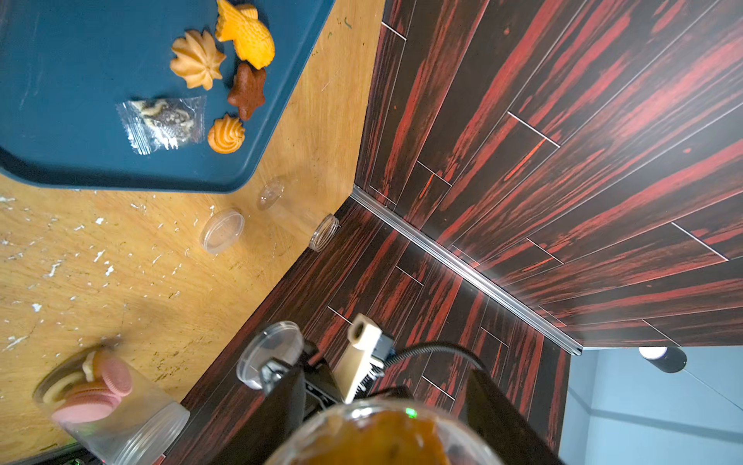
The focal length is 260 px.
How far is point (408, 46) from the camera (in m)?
0.487
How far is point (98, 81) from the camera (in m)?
0.171
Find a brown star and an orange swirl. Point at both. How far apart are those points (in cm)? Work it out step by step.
Brown star: pixel (246, 97), depth ≈ 26.0 cm
Orange swirl: pixel (228, 131), depth ≈ 27.4 cm
Difference in the image plane ≈ 3.7 cm
Depth difference = 27.4 - 26.0 = 1.4 cm
Distance = √(difference in the image plane² + depth difference²) = √(3.7² + 1.4²) = 4.0 cm
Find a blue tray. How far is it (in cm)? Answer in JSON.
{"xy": [86, 55], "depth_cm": 16.0}
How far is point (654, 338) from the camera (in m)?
0.662
